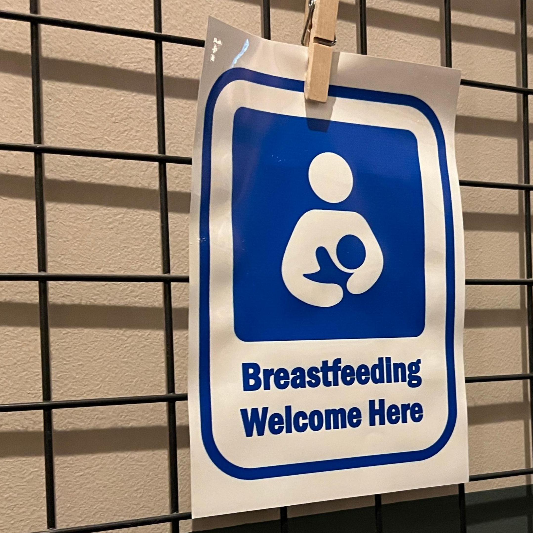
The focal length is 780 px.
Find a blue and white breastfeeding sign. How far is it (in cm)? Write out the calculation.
Position in the image: (321, 280)
Edges: (303, 49), (325, 496)
Size in the image = sqrt((325 - 303)^2 + (496 - 49)^2) = 448 px
Actual size: about 28.8 cm
Depth = focal length * actual size / size in the image = 780 * 28.8 / 448 = 50.1 cm
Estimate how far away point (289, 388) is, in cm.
48.7
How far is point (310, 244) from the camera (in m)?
0.499
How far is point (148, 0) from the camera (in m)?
0.512
